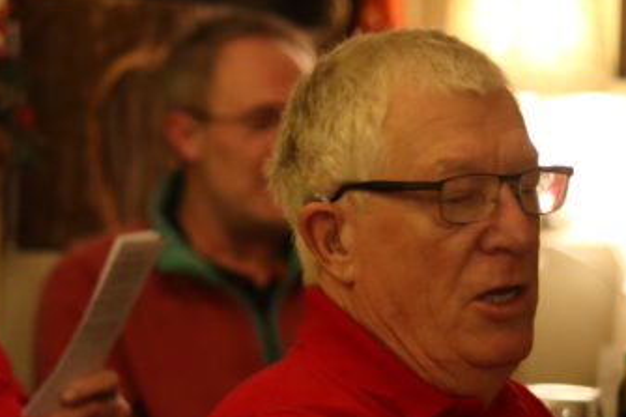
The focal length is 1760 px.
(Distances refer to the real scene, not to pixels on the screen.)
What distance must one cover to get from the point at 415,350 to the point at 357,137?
0.19 meters

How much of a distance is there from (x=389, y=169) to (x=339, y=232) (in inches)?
3.3

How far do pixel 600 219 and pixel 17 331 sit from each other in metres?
1.70

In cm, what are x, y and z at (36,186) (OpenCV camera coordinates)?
(-65, -5, 412)

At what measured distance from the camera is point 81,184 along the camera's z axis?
4233 millimetres

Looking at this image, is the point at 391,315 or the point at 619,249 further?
the point at 619,249

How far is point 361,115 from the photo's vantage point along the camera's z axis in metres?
1.47

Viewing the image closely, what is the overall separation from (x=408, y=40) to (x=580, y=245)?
128 inches

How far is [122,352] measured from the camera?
311 cm

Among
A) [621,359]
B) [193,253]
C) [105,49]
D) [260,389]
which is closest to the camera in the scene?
[260,389]

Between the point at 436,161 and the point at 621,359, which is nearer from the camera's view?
the point at 436,161

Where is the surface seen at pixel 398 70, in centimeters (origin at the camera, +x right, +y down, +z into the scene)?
(7, -11, 147)

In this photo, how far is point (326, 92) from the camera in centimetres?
150

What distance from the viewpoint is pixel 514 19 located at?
15.9 feet

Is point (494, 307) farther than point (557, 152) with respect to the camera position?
No

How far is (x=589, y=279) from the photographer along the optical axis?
2188mm

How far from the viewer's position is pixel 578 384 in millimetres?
2028

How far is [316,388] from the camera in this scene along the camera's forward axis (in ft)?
4.62

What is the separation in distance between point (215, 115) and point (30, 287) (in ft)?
3.26

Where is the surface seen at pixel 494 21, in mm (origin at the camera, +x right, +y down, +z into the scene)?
(500, -515, 4907)

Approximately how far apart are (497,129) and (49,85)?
9.08 feet

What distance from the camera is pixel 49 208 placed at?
163 inches

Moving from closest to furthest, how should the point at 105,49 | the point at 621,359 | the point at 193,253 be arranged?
the point at 621,359 < the point at 193,253 < the point at 105,49
